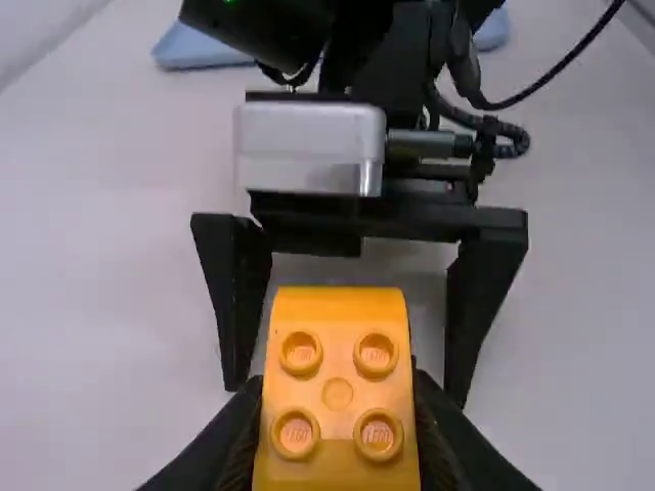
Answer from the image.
The spot at 214,222 lies at roughly 166mm from the camera.
The z-distance from the camera to the spot at 31,165 is 343mm.
The scene depth at the spot at 614,198 is 253mm.
Taking depth into account, the spot at 206,345 and the yellow block at 338,353 are 146mm apart.
From the viewpoint of this photo, the spot at 206,345 is 212mm away.
